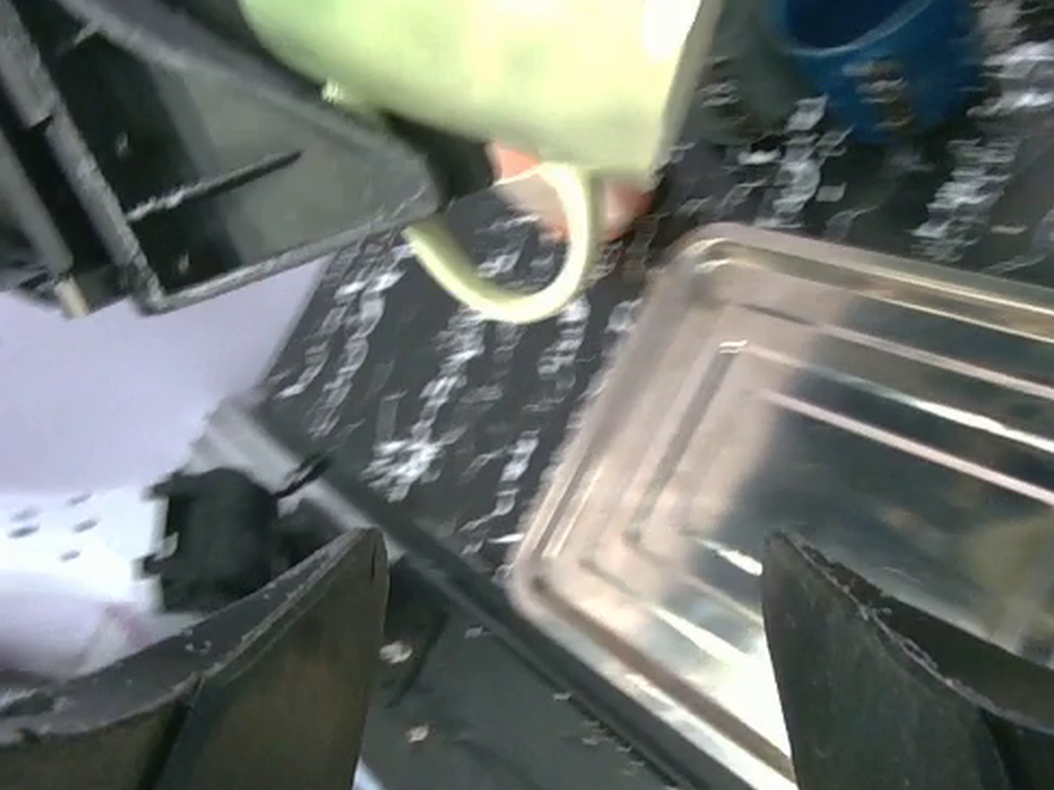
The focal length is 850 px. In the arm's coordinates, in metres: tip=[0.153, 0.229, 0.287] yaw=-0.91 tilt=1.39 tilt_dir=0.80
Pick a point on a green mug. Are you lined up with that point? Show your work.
Green mug: pixel (546, 33)
Going straight down, the gripper lands at: (981, 723)
Gap right in the image ≈ 0.027 m (measured in the arm's xy plane; from this camera angle, the point appears left of the landing spot)
Gap up in the image ≈ 0.072 m
Image right, in the arm's axes = (cos(yaw), sin(yaw)) = (cos(-0.91), sin(-0.91)) = (0.614, -0.790)
Image up, in the arm's axes = (-sin(yaw), cos(yaw)) = (0.790, 0.614)
Move = gap right * image right + gap up * image up = 0.027 * (0.614, -0.790) + 0.072 * (0.790, 0.614) = (0.073, 0.023) m
Goal = tip + move = (0.153, 0.229) + (0.073, 0.023) = (0.226, 0.252) m
Length of the move = sqrt(0.073^2 + 0.023^2) = 0.077 m
Lined up (within 0.02 m)? 0.077 >= 0.02, so no
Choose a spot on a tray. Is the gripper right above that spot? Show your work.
Tray: pixel (1033, 459)
Going straight down, the gripper lands at: (981, 723)
Gap right in the image ≈ 0.044 m
Gap up in the image ≈ 0.104 m
Image right, in the arm's axes = (cos(yaw), sin(yaw)) = (cos(-0.91), sin(-0.91)) = (0.614, -0.790)
Image up, in the arm's axes = (-sin(yaw), cos(yaw)) = (0.790, 0.614)
Move = gap right * image right + gap up * image up = 0.044 * (0.614, -0.790) + 0.104 * (0.790, 0.614) = (0.109, 0.029) m
Goal = tip + move = (0.153, 0.229) + (0.109, 0.029) = (0.262, 0.258) m
Length of the move = sqrt(0.109^2 + 0.029^2) = 0.113 m
Lined up (within 0.02 m)? 0.113 >= 0.02, so no
